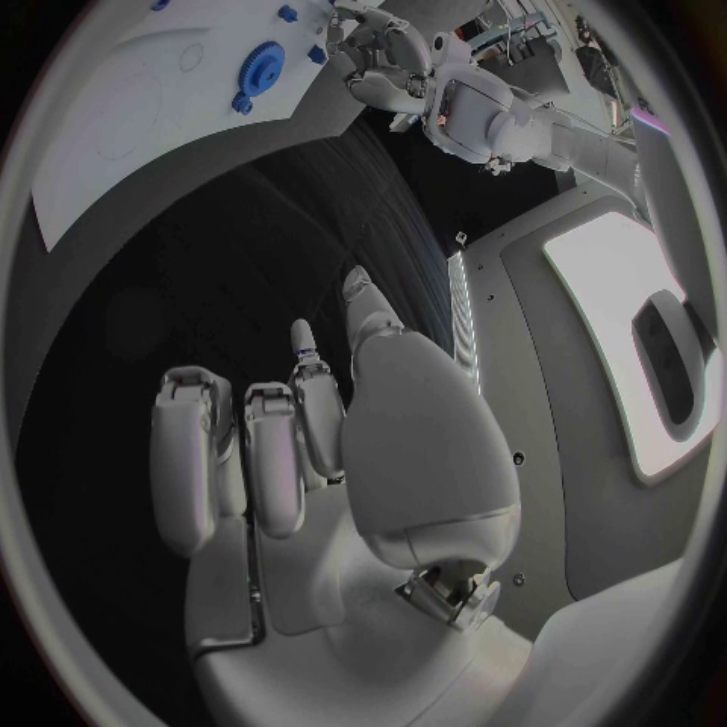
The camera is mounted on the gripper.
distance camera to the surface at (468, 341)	179cm
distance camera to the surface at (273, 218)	64cm
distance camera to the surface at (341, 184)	100cm
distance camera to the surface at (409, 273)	142cm
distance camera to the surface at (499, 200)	195cm
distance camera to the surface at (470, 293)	214cm
